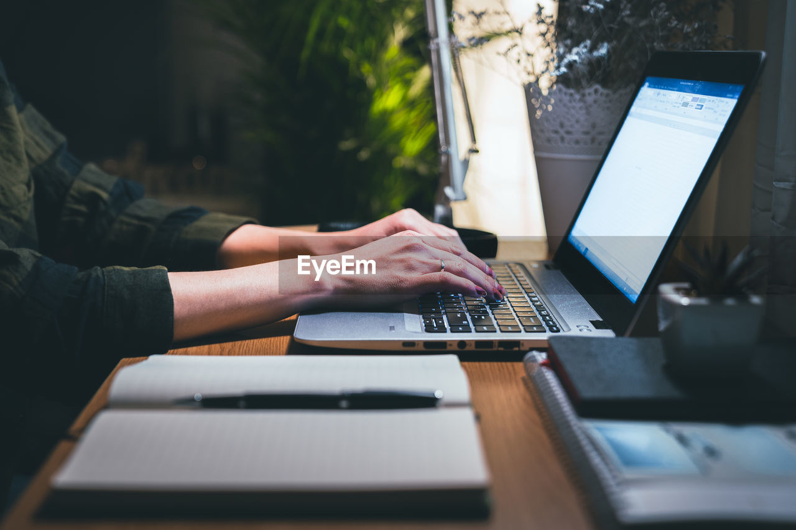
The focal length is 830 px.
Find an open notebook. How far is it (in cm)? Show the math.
Location: (279, 444)
Edges: (69, 456), (477, 438)
Size in the image = sqrt((477 - 69)^2 + (456 - 438)^2) = 408 px
True size: about 19.9 cm
Depth = focal length * true size / size in the image = 830 * 19.9 / 408 = 40.5 cm
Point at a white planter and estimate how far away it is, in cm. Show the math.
Location: (570, 146)
Edges: (551, 251), (583, 90)
Size in the image = sqrt((583 - 551)^2 + (251 - 90)^2) = 164 px
True size: about 15.4 cm
Depth = focal length * true size / size in the image = 830 * 15.4 / 164 = 77.9 cm
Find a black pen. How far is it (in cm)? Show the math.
Location: (320, 399)
Edges: (174, 402), (442, 394)
Size in the image = sqrt((442 - 174)^2 + (402 - 394)^2) = 268 px
True size: about 14.5 cm
Depth = focal length * true size / size in the image = 830 * 14.5 / 268 = 44.9 cm
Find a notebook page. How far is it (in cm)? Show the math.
Location: (275, 452)
Edges: (68, 458), (479, 449)
Size in the image = sqrt((479 - 68)^2 + (458 - 449)^2) = 411 px
True size: about 20.0 cm
Depth = focal length * true size / size in the image = 830 * 20.0 / 411 = 40.4 cm
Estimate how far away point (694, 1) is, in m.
0.729
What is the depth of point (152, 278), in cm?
56.2
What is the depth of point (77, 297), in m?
0.547
